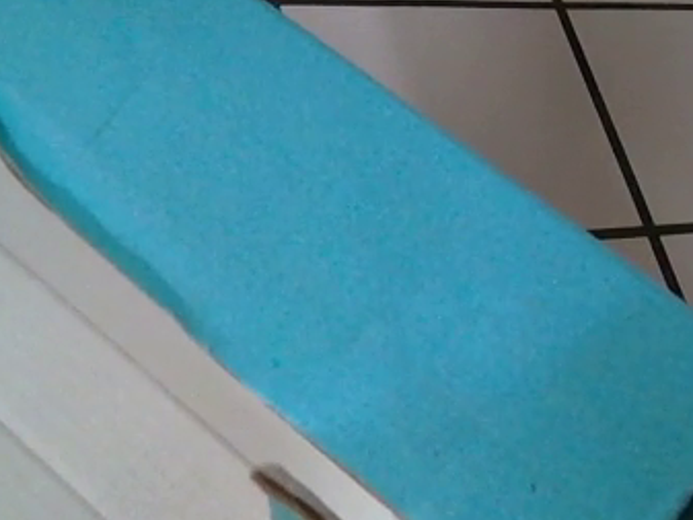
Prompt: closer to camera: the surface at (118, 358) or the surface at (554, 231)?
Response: the surface at (554, 231)

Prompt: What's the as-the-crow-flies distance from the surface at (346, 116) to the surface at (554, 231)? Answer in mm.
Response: 19 millimeters

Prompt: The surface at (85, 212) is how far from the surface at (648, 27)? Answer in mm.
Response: 267 millimeters

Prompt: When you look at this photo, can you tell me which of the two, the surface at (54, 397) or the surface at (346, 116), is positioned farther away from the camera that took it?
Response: the surface at (54, 397)

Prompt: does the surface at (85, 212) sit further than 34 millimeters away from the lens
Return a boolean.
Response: true

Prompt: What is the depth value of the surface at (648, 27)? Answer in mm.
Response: 286 millimeters

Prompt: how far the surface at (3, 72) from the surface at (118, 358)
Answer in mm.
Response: 134 millimeters

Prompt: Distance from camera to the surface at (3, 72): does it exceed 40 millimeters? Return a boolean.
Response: true

